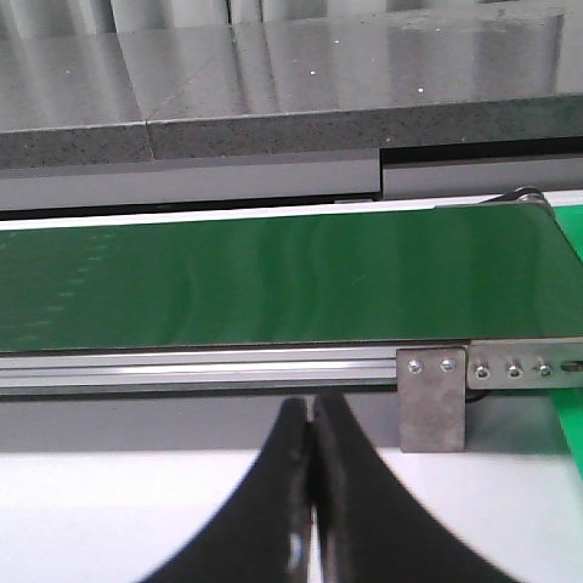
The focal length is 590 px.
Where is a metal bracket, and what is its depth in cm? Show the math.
Location: (430, 373)
Endpoints: (400, 400), (464, 400)
Apparent size = 464 - 400 = 64 px
Actual size ≈ 3.2 cm
Depth = focal length * actual size / apparent size = 590 * 3.2 / 64 = 29.5 cm
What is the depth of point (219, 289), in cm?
34.5
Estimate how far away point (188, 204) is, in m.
0.608
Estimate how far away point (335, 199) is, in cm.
59.8
